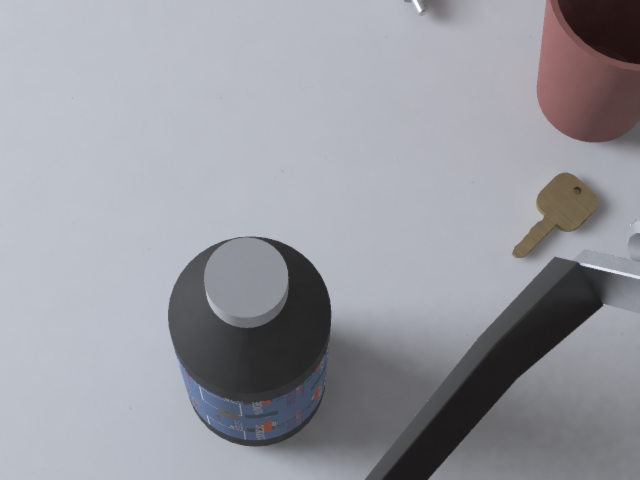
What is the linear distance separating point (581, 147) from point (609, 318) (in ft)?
0.28

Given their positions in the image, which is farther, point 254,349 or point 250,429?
point 250,429

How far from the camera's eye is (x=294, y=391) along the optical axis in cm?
55.4

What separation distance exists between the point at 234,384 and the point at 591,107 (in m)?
0.22

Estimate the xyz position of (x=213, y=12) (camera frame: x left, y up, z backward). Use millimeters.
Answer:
(53, 114, -704)

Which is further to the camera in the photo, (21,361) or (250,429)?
(21,361)

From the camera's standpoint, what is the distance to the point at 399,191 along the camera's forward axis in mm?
674

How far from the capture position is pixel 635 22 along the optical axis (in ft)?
2.20

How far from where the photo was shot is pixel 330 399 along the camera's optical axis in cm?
64.0

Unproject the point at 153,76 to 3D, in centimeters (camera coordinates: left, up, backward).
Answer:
(8.2, 8.0, -69.2)

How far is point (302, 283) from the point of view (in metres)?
0.53

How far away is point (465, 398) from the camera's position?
37.5cm

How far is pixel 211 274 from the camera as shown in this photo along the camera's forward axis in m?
0.50

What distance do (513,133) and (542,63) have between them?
1.78 inches

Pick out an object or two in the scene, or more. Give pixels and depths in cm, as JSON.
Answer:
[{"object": "key", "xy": [559, 210], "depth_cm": 66.8}]

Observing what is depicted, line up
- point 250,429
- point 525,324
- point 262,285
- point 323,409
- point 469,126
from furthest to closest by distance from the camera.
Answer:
point 469,126, point 323,409, point 250,429, point 262,285, point 525,324

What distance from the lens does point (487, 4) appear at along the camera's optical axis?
2.325ft
